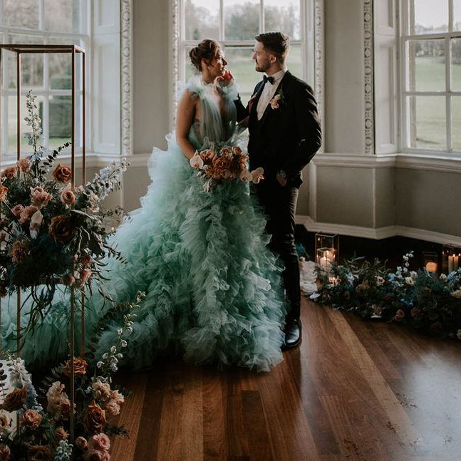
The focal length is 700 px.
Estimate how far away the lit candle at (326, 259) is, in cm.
493.0
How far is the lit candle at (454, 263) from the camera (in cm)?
452.7
